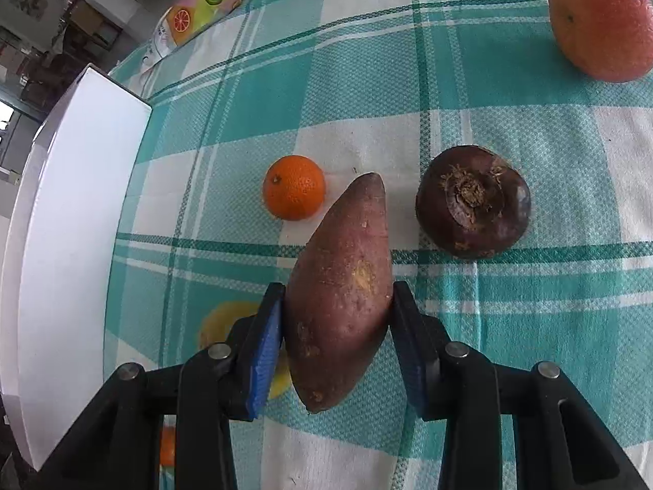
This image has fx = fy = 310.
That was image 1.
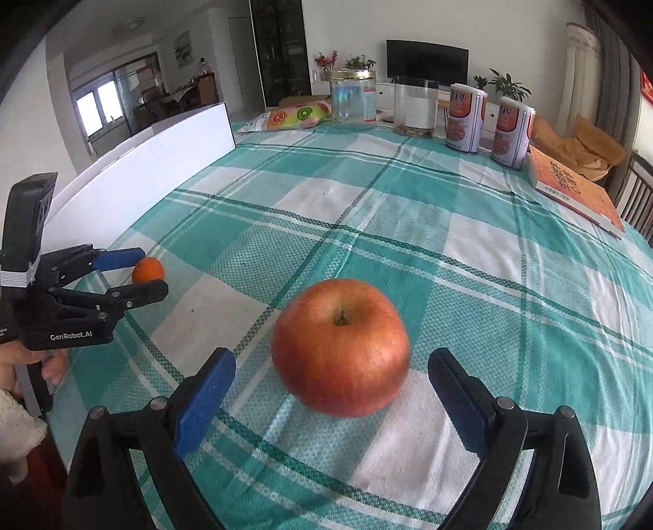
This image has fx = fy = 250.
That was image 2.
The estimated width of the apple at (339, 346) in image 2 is 0.056m.
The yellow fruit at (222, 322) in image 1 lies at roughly 0.123m from the camera.
